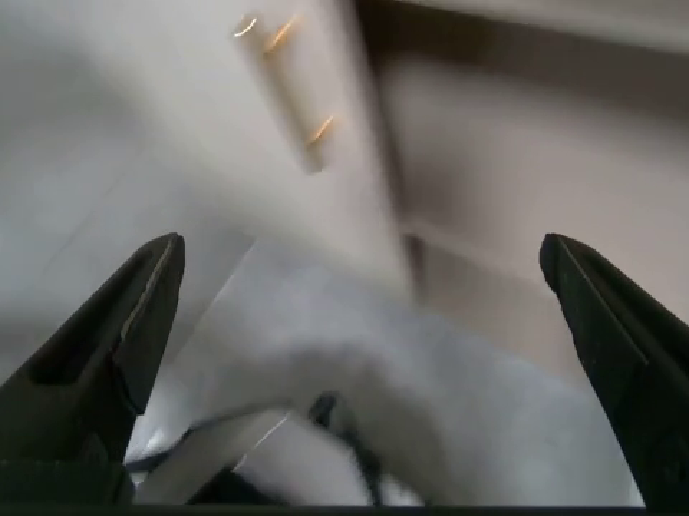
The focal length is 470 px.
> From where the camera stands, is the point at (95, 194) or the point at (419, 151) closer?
point at (419, 151)
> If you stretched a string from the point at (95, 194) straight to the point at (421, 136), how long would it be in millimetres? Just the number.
476
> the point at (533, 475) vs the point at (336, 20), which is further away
point at (533, 475)
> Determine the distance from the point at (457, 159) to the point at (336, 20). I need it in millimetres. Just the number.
320
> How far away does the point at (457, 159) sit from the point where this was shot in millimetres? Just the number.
539
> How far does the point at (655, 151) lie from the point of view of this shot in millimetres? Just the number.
487
